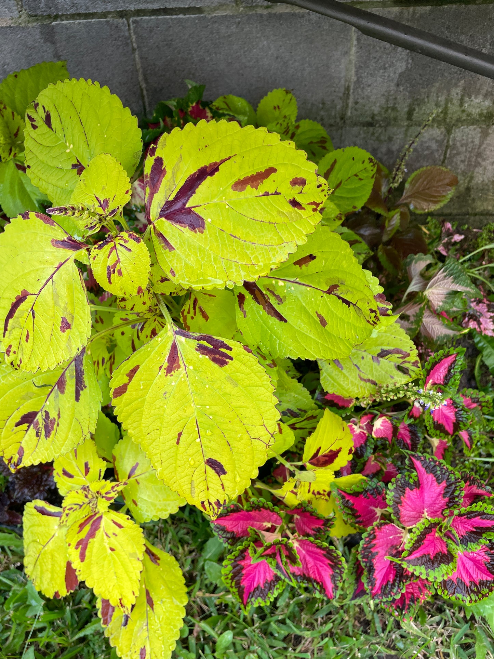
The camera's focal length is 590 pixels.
1. Measure the cinder block at (248, 57) for me, longest side. I need it in m. Just the number.
0.395
